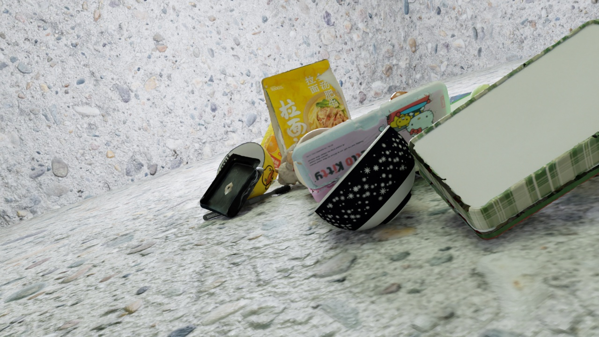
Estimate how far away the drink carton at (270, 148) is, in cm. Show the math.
Edges: (266, 131), (277, 168)
True size parallel to the image plane ≈ 8.9 cm
Size in the image = √((277 - 266)² + (168 - 131)²) = 39 px
Focal length ≈ 430 px
Depth = focal length · true size / size in the image = 430 · 8.9 / 39 = 98.1 cm
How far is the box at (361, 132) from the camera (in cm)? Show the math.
Edges: (298, 179), (442, 83)
True size parallel to the image plane ≈ 22.2 cm
Size in the image = √((442 - 298)² + (179 - 83)²) = 173 px
Depth = focal length · true size / size in the image = 430 · 22.2 / 173 = 55.2 cm
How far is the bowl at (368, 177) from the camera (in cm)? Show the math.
Edges: (406, 142), (332, 225)
True size parallel to the image plane ≈ 11.7 cm
Size in the image = √((406 - 332)² + (225 - 142)²) = 111 px
Depth = focal length · true size / size in the image = 430 · 11.7 / 111 = 45.3 cm
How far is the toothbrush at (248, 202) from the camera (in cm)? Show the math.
Edges: (203, 218), (291, 187)
True size parallel to the image plane ≈ 16.8 cm
Size in the image = √((291 - 203)² + (218 - 187)²) = 93 px
Depth = focal length · true size / size in the image = 430 · 16.8 / 93 = 77.7 cm
